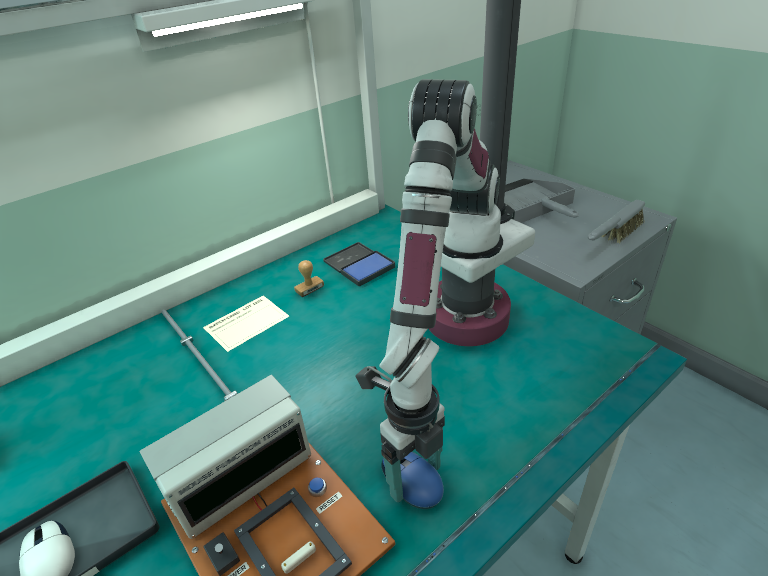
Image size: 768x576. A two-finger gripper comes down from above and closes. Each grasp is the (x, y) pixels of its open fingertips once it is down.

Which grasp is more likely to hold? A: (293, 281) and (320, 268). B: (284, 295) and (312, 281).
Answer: A

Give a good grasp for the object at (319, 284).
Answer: [[292, 280], [319, 267]]

